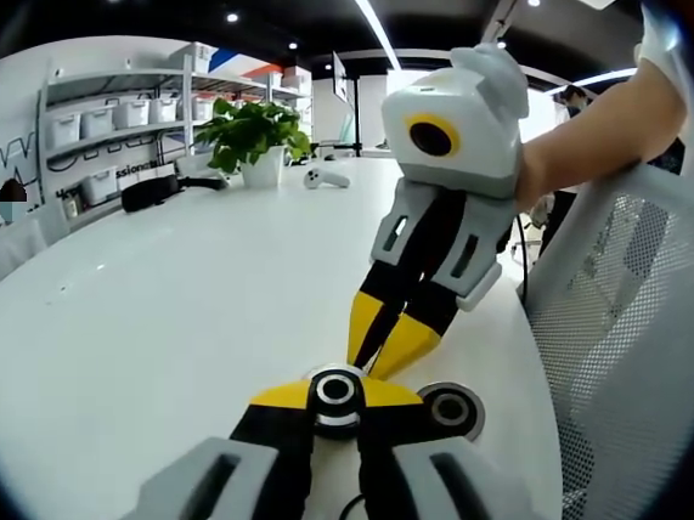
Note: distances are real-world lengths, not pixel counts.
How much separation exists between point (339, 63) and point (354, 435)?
91.91 inches

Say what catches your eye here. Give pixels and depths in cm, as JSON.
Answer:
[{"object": "small metal wheel", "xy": [334, 394], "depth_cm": 11.8}]

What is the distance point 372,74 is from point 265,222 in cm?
588.6

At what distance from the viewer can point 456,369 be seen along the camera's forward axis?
0.494 ft

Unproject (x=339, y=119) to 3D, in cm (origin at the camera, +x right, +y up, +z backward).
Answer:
(-15.5, 311.9, -509.5)

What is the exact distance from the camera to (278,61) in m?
3.619

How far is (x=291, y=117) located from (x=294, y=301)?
677 millimetres

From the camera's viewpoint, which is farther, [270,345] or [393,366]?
[270,345]

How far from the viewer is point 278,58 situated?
3547mm

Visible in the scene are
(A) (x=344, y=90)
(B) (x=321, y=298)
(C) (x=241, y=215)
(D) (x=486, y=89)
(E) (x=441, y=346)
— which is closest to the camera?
(D) (x=486, y=89)

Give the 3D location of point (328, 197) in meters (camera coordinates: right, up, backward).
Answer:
(-0.043, 0.148, -0.594)

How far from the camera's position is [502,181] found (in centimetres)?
10.9

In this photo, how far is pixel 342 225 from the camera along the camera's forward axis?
408mm

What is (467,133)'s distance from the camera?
0.099 meters

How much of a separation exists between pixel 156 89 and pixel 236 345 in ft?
10.210

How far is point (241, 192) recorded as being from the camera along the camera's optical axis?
0.694 metres

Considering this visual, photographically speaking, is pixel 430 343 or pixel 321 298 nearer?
pixel 430 343

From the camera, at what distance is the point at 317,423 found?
10.8 cm
